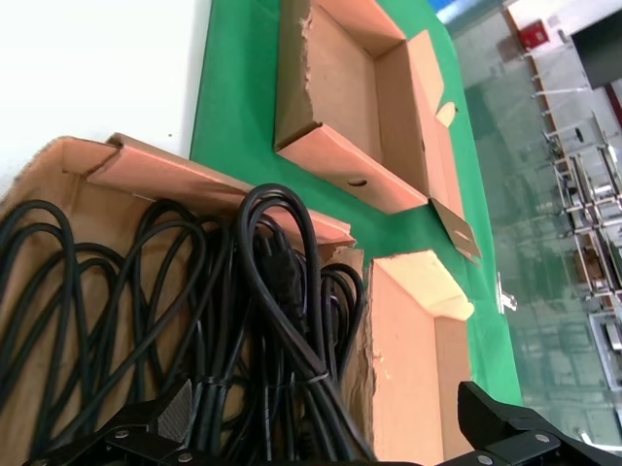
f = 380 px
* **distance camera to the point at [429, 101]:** 61.0 cm
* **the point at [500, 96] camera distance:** 439.5 cm
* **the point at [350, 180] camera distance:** 36.9 cm
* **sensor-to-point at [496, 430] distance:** 11.7 cm
